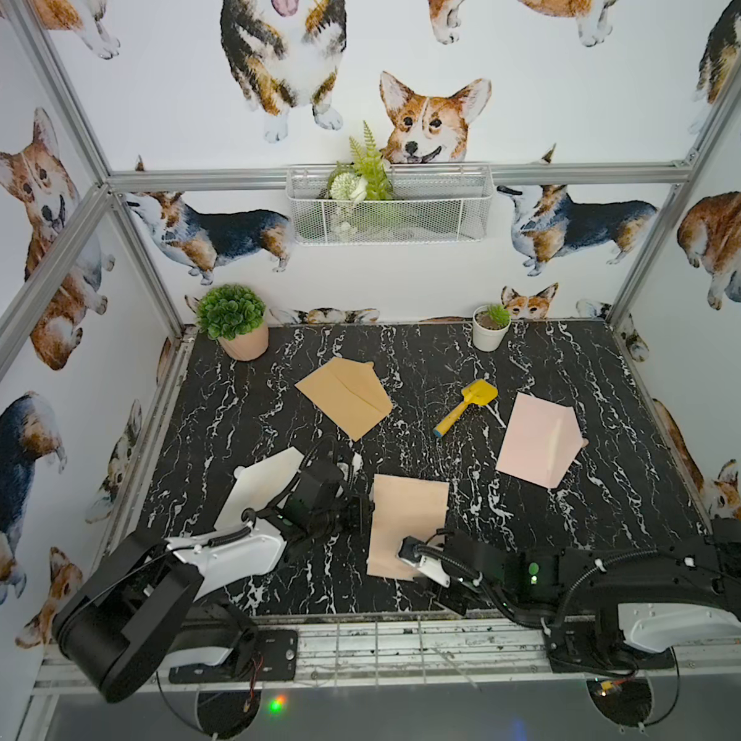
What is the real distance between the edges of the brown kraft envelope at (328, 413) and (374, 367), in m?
0.153
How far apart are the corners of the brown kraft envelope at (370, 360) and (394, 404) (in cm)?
12.2
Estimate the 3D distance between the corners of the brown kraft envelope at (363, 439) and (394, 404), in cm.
10.7
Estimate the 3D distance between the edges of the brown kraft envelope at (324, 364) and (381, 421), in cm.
21.0
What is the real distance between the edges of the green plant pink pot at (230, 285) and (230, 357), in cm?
17.8
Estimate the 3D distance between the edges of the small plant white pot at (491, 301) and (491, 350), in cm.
12.6
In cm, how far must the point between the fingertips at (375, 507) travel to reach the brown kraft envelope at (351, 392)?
30.0
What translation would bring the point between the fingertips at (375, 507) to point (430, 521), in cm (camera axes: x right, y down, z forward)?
10.5, 2.8, 0.7
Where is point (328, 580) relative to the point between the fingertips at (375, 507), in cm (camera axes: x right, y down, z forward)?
-8.4, 11.4, -5.4
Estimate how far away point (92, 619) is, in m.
0.434
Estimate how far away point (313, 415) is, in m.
1.064
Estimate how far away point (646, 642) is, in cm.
61.2
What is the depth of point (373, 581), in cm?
83.0
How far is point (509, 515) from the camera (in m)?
0.907
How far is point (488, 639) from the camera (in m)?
0.772
